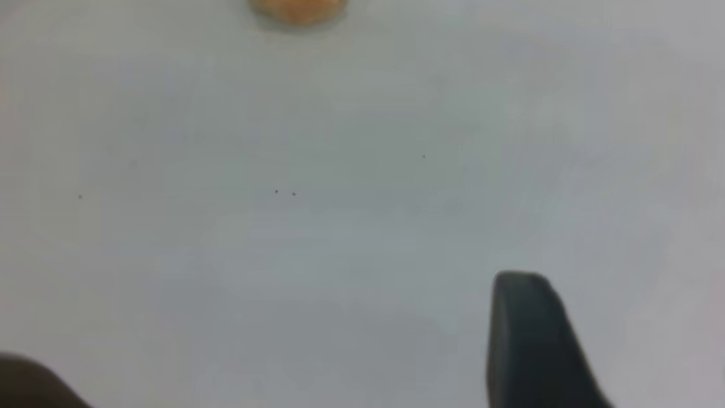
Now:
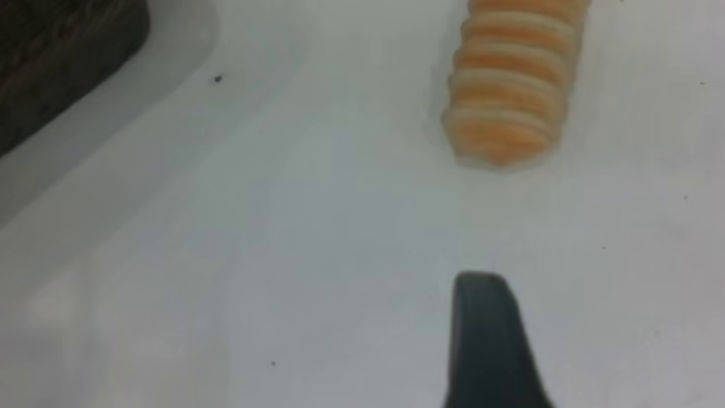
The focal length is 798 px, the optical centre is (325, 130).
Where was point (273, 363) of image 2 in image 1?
[81, 198]
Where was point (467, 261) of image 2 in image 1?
[267, 107]
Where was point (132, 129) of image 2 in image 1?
out of view
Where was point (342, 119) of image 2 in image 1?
out of view
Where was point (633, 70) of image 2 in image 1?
out of view
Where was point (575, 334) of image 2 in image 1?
[358, 163]
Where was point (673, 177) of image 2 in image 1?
[436, 40]
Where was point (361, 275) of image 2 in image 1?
[169, 121]
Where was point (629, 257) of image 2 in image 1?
[402, 101]
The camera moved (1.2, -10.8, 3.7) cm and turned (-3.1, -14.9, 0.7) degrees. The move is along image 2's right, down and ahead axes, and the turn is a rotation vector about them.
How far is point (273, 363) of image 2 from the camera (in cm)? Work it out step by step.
Match in image 1: (81, 198)
Lens distortion: small
With the camera's turn undone = (81, 198) rotated by (3.1, 14.9, -0.7) degrees = (297, 154)
Shift in y = 154 - 363 = -209 px
Pixels from centre = 154 - 130 = 24 px
Depth = (focal length × move down - pixels from centre × move ahead) / shift = (798 × (-10.8) - 24 × 3.7) / (-209) = (-8618.4 - 88.8) / (-209) = -8707.2 / (-209) = 41.7 cm
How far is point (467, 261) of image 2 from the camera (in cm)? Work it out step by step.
Match in image 1: (267, 107)
Lens distortion: small
With the camera's turn undone = (267, 107) rotated by (3.1, 14.9, -0.7) degrees = (476, 62)
Shift in y = 62 - 261 = -199 px
Pixels from centre = 62 - 130 = -68 px
Depth = (focal length × move down - pixels from centre × move ahead) / shift = (798 × (-10.8) - (-68) × 3.7) / (-199) = (-8618.4 - (-251.6)) / (-199) = -8366.8 / (-199) = 42.0 cm
